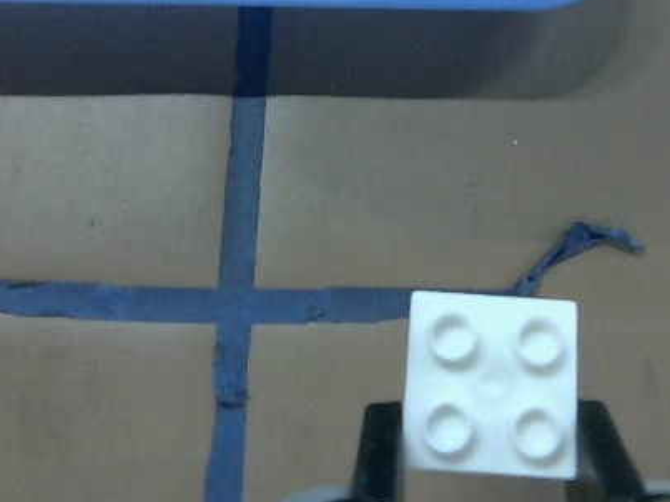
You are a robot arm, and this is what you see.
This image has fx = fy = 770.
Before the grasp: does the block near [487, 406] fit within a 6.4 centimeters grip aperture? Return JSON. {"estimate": true}
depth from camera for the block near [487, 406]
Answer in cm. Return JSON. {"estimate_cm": 14.0}
